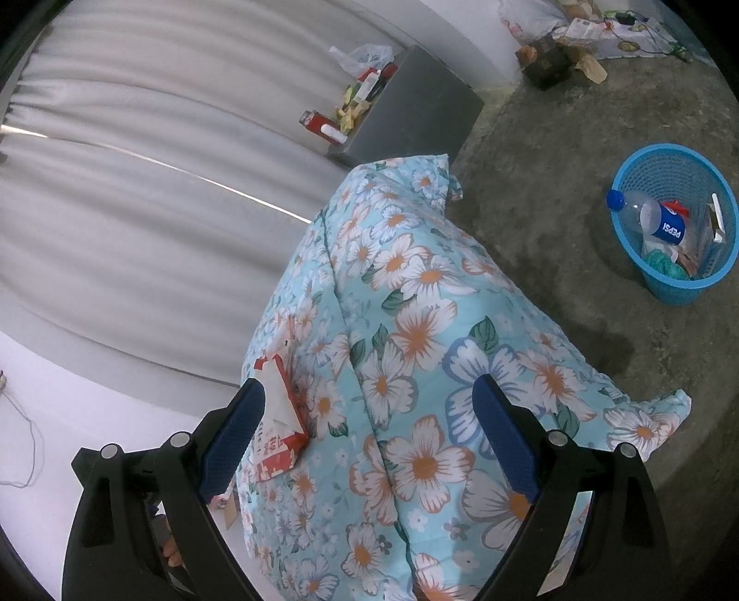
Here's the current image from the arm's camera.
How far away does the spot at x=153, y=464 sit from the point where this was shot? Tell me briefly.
53 mm or so.

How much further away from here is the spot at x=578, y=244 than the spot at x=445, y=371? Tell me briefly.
About 351 mm.

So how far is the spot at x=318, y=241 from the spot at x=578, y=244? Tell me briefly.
They're about 583 mm apart.

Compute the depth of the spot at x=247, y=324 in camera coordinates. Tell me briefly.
It's about 1346 mm away.

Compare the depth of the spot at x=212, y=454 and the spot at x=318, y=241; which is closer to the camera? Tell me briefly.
That would be the spot at x=212, y=454.

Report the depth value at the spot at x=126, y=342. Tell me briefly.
I'd say 1088 mm.

